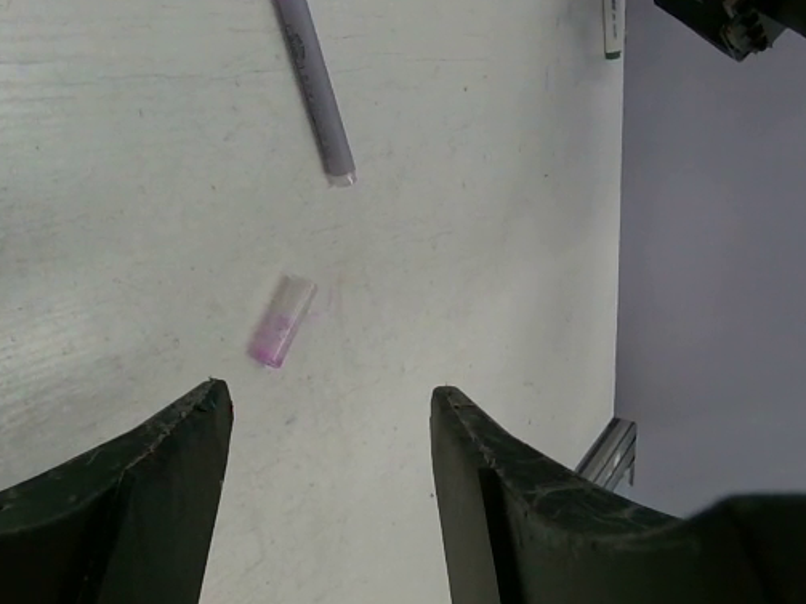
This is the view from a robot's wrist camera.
Robot, how far are your fingertips from the purple-ended pen @ [300, 29]? Report lengths in cm.
16.7
